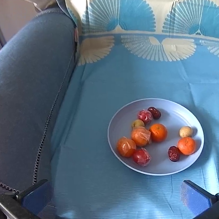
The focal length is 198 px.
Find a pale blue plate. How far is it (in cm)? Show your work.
Location: (192, 124)
Edge pixels: (106, 137), (204, 137)
Span in pixels = 204 − 106 = 98 px
Physical span ≈ 19.5 cm
Depth = focal length × physical span / span in pixels = 198 × 19.5 / 98 = 39.4 cm
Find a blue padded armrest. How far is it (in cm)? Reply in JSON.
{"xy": [17, 95], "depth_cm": 32.5}
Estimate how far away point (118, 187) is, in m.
0.34
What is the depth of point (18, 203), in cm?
8.4
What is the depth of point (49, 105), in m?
0.41
